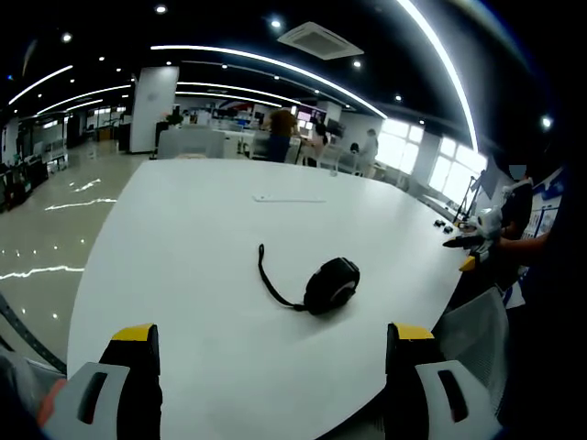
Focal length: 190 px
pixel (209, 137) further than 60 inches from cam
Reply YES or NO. NO
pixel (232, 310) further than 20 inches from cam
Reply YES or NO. NO
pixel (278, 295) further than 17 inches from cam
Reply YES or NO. NO
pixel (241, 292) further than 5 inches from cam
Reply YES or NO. YES
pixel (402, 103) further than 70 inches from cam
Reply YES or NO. YES
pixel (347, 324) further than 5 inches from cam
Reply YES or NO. YES
